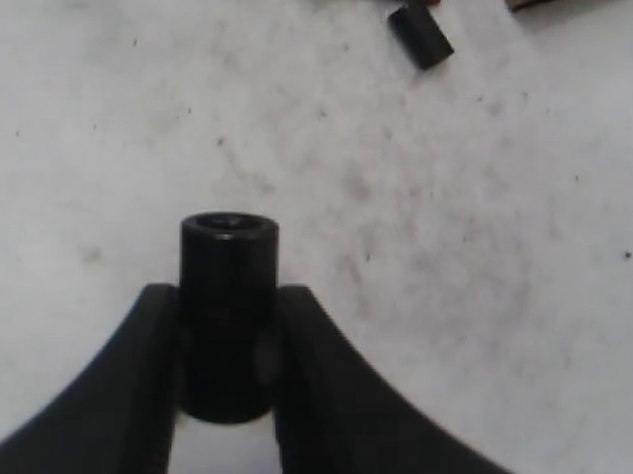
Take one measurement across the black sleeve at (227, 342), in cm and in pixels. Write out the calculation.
True size: about 3.6 cm
Endpoints: (227, 423), (229, 212)
Size in pixels = sqrt((229 - 227)^2 + (423 - 212)^2) = 211 px
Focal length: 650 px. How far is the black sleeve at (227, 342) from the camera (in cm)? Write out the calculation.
Depth = focal length * true size / size in pixels = 650 * 3.6 / 211 = 11.1 cm
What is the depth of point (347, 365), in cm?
8.8
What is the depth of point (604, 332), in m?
0.356
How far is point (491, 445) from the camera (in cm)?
33.9
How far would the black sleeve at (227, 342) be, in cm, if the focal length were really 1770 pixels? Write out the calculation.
Depth = focal length * true size / size in pixels = 1770 * 3.6 / 211 = 30.2 cm
